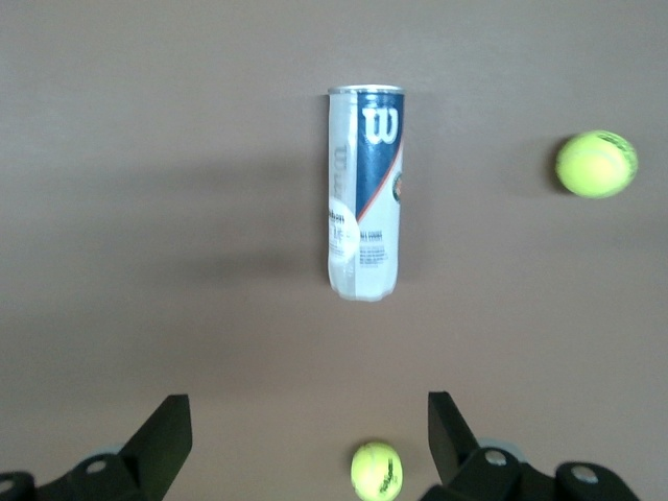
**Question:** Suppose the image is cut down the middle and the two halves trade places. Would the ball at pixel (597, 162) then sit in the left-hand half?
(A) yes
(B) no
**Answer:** A

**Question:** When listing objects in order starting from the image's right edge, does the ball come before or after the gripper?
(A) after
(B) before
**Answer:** B

